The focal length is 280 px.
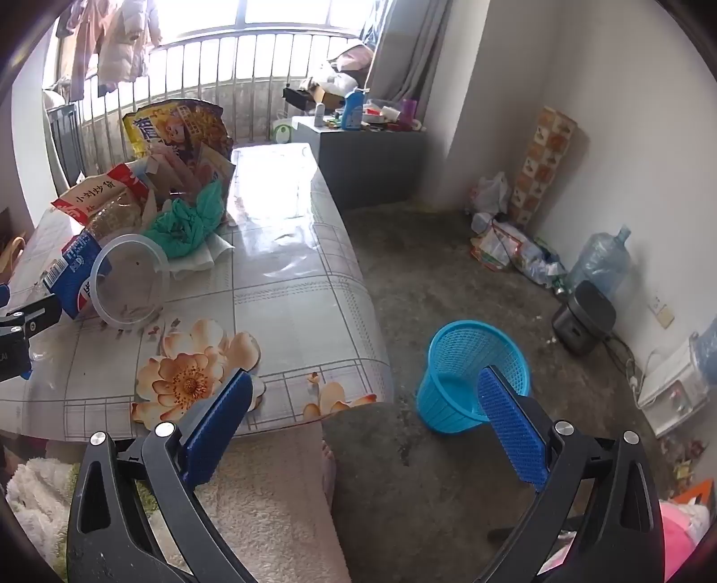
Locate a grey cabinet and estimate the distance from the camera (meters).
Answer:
(367,157), 1.091 meters

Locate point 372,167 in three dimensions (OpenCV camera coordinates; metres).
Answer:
(0.026, -0.572, 1.147)

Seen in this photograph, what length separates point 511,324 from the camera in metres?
0.910

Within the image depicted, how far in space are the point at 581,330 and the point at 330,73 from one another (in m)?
1.748

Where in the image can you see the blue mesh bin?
[470, 372]

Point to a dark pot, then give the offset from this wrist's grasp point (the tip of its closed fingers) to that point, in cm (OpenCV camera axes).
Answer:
[582, 318], offset (77.8, 5.2, 63.2)

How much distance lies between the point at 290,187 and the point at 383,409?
0.540 meters

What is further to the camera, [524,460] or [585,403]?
[585,403]

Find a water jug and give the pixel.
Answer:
(600,260)

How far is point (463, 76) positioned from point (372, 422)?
1412 millimetres

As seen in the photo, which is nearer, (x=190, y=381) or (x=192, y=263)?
(x=190, y=381)

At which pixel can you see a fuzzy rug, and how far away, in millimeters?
(269, 493), 158 millimeters

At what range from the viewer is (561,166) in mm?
1104

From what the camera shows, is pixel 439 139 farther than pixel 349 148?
Yes

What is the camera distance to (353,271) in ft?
0.963

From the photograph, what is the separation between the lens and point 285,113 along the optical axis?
184.7cm

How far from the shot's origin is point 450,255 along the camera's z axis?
1.134 m

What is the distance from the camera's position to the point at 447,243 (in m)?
1.198

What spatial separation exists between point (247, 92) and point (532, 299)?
2371mm

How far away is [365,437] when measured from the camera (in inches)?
22.91

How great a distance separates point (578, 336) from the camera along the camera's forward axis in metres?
0.792

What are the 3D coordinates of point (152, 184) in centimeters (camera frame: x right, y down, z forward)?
(-27.7, -14.1, 25.1)
